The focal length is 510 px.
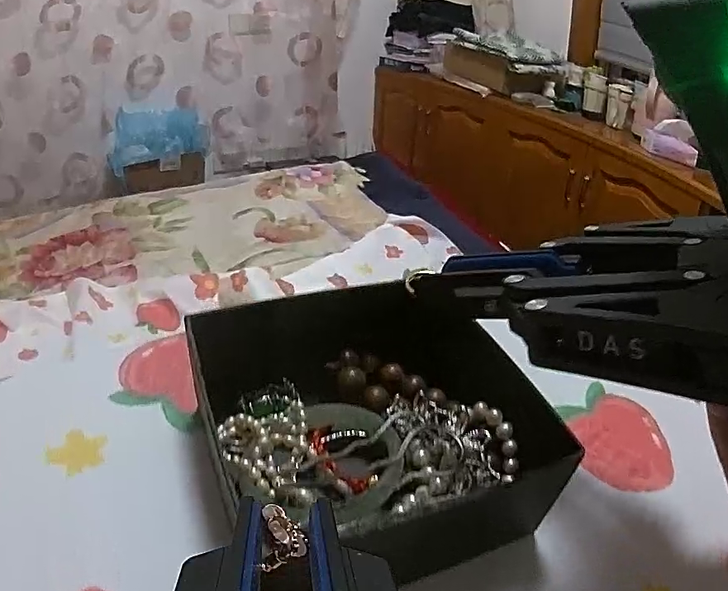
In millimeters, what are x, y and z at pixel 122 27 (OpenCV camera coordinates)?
(-837, -1056, 1569)

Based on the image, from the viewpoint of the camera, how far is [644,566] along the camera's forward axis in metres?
0.189

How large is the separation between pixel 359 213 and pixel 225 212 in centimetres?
31.5

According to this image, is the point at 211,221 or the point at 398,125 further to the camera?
the point at 398,125

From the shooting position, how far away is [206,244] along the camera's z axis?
3.411 feet

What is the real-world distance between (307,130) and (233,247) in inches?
48.62

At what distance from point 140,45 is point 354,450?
6.387 feet

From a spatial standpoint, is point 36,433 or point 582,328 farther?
point 36,433

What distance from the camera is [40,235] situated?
103.3cm

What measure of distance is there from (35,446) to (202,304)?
56.0cm

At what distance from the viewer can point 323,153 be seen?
2.185 metres

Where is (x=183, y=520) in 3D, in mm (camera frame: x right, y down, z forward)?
(-76, 94, 190)

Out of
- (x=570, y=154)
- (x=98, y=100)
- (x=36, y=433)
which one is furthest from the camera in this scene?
(x=98, y=100)

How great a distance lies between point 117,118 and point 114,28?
0.372m

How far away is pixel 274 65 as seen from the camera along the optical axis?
6.306ft

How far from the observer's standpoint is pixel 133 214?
112.6 centimetres

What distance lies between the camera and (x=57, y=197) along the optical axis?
1.721 m

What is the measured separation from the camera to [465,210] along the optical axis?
6.285 feet

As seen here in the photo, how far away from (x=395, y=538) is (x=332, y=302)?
0.127 m

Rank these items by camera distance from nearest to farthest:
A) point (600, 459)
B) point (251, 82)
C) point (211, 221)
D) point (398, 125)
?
point (600, 459) < point (211, 221) < point (251, 82) < point (398, 125)

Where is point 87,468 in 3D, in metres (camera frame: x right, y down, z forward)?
(-0.131, 0.079, 0.205)

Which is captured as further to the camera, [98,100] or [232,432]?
[98,100]

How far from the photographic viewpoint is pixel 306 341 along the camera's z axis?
0.249 metres
